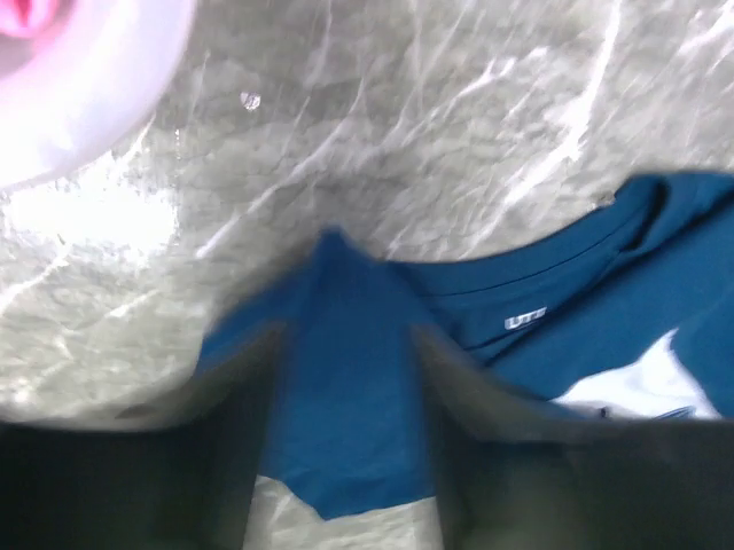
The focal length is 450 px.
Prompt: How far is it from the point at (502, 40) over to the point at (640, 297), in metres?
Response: ~0.16 m.

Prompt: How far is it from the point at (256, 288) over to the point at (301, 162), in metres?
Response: ~0.06 m.

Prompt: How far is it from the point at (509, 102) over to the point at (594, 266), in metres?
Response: ~0.11 m.

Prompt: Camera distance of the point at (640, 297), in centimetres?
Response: ~24 cm.

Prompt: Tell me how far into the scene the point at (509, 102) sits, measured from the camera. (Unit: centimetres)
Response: ~19 cm.

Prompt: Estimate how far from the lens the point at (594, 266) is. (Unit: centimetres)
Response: ~24 cm.

